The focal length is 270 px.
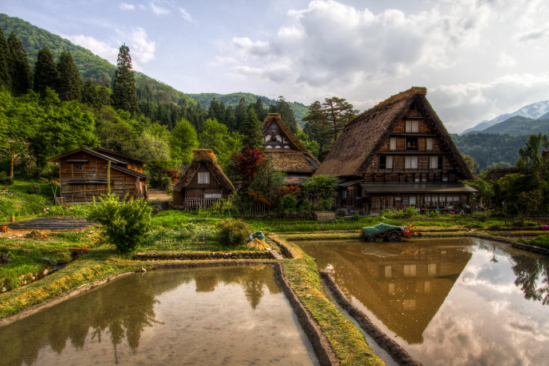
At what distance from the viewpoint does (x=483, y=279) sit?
932 centimetres

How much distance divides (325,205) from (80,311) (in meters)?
16.2

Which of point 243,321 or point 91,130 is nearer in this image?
point 243,321

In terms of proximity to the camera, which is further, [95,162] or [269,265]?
[95,162]

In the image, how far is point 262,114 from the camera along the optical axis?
64.2 meters

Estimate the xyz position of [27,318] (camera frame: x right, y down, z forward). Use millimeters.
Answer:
(-6003, 3296, 6551)

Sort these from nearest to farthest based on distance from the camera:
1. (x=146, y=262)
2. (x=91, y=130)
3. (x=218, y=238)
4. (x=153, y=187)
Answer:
(x=146, y=262)
(x=218, y=238)
(x=91, y=130)
(x=153, y=187)

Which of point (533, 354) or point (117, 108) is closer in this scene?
point (533, 354)

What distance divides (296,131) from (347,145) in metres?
29.6

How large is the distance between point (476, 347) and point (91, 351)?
7649mm

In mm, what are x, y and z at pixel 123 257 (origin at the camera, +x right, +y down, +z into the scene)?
(-6172, 3057, 11055)

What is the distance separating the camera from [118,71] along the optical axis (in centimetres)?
5397

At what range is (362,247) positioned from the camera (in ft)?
45.3

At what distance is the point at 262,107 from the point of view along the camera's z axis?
2628 inches

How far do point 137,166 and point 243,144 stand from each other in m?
13.2

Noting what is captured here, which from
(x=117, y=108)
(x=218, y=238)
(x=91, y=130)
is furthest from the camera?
(x=117, y=108)

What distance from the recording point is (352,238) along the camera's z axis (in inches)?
621

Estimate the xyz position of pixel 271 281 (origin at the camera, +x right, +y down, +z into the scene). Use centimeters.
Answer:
(-11, 336, 924)

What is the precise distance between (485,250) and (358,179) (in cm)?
1094

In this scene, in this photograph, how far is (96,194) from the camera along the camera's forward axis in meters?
23.3

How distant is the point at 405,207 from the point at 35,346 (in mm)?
22939

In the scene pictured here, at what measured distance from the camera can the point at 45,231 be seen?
13141 millimetres

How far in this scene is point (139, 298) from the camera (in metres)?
7.81
